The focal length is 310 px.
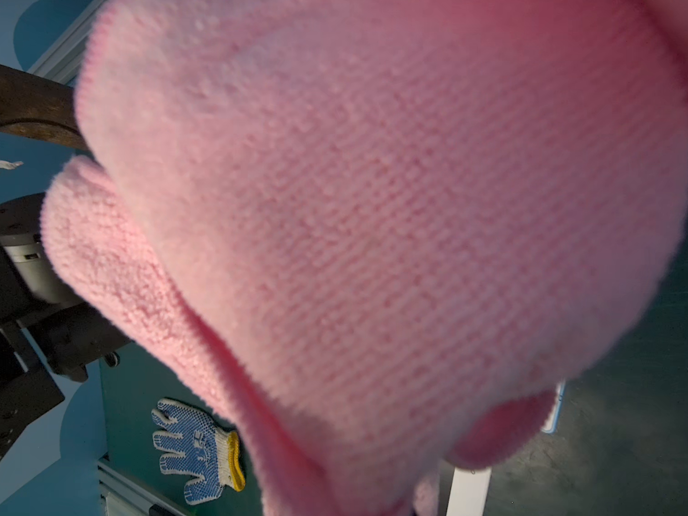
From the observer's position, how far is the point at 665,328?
21.2 cm

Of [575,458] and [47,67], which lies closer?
[575,458]

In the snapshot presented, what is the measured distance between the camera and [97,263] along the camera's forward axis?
7.0 centimetres

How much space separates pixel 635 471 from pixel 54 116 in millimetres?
526

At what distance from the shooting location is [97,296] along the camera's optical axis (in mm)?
69

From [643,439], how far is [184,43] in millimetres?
327

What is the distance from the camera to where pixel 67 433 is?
60.2 centimetres

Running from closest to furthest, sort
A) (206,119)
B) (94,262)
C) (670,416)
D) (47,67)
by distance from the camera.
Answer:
(206,119)
(94,262)
(670,416)
(47,67)

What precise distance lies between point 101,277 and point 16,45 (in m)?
0.67

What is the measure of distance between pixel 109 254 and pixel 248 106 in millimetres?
50

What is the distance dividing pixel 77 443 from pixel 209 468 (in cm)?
40.6

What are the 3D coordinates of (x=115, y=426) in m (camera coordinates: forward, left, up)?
(0.604, 0.466, -0.320)

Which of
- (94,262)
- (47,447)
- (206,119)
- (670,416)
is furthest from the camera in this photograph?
(47,447)

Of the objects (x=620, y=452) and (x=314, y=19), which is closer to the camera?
(x=314, y=19)

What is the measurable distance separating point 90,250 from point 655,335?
1.015 ft

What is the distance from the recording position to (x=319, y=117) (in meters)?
0.05

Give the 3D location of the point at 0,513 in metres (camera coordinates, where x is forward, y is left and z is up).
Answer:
(0.540, 0.634, -0.439)

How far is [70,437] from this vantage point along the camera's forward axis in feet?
1.99

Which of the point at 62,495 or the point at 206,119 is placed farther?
the point at 62,495

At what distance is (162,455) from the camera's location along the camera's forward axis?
20.55 inches

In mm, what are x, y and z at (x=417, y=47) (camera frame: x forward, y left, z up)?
(51, -12, 33)

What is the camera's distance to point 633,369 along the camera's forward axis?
0.22 meters

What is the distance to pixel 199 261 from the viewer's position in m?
0.05
